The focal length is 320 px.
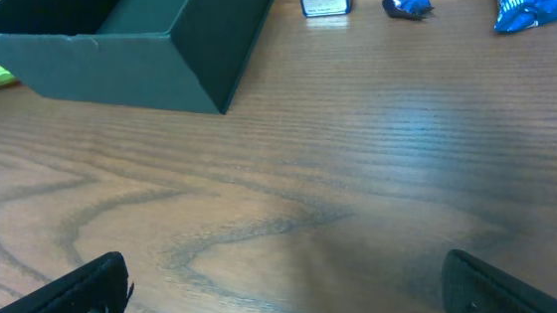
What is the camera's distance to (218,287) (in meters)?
0.19

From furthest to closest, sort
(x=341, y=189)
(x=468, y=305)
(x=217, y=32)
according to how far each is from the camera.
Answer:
(x=217, y=32) → (x=341, y=189) → (x=468, y=305)

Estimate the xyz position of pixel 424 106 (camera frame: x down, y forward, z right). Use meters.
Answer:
(-0.033, 0.211, 0.096)

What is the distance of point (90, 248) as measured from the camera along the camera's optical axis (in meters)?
0.22

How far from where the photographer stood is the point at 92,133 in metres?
0.28

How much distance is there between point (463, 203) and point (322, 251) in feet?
0.27

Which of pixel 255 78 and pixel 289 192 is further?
pixel 255 78

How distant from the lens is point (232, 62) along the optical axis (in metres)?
0.25

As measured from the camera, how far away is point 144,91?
237 millimetres

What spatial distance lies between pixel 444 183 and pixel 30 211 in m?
0.30

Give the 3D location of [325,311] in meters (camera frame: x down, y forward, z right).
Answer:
(0.081, 0.167, 0.025)

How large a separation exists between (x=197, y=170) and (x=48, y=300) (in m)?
0.17

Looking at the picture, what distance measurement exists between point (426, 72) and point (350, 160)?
0.09 metres

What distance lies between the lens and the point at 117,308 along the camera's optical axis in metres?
0.09

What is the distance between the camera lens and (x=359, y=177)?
0.20m

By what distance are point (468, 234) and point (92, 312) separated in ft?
0.56

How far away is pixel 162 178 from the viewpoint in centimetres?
23.5

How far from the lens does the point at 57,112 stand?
0.30 m

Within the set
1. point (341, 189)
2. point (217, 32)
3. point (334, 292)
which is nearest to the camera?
point (334, 292)

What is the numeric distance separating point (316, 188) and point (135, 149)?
0.488 ft

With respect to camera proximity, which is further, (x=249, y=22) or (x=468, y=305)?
(x=249, y=22)

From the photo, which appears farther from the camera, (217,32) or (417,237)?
(217,32)

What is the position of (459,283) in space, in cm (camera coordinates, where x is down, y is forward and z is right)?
(3.4, 8.5, 4.8)
